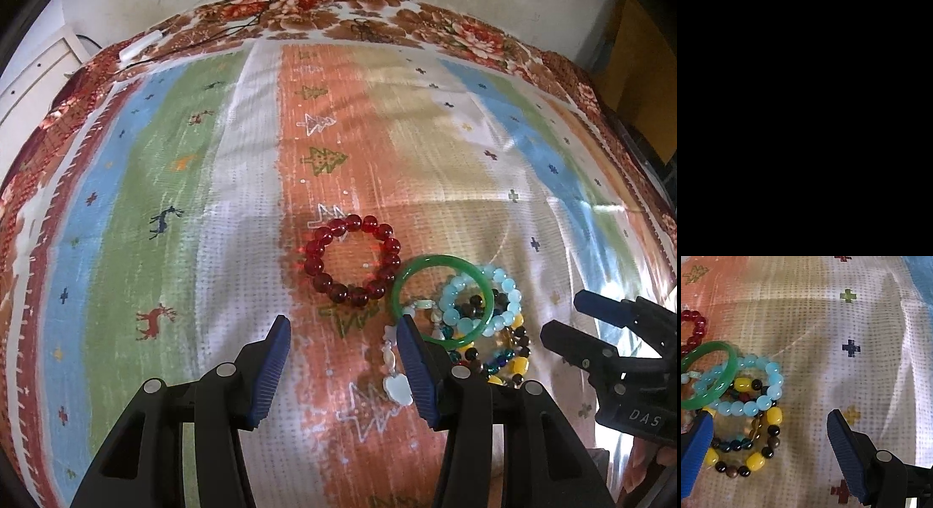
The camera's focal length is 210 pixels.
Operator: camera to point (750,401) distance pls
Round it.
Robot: The photo places point (750,401) at a depth of 17 centimetres.
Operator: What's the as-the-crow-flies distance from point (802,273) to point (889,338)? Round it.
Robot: As the crow flies, point (802,273) to point (889,338) is 12 centimetres.
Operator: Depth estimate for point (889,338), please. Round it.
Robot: The photo places point (889,338) at a depth of 18 centimetres.
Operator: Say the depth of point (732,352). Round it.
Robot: Point (732,352) has a depth from the camera of 17 centimetres.
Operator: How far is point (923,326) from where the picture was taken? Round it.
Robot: The z-distance from the camera to point (923,326) is 18 centimetres.
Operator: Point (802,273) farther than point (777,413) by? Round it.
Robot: The additional distance from the camera to point (802,273), beyond point (777,413), is 5 centimetres.
